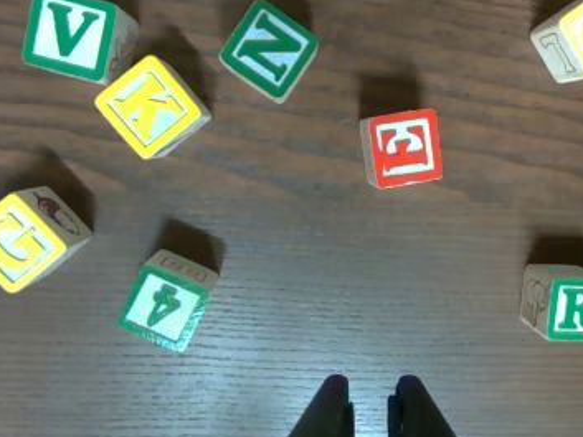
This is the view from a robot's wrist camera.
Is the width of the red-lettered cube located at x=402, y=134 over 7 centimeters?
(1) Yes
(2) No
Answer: (2)
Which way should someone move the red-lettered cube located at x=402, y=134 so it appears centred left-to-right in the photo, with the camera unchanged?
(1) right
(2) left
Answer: (2)
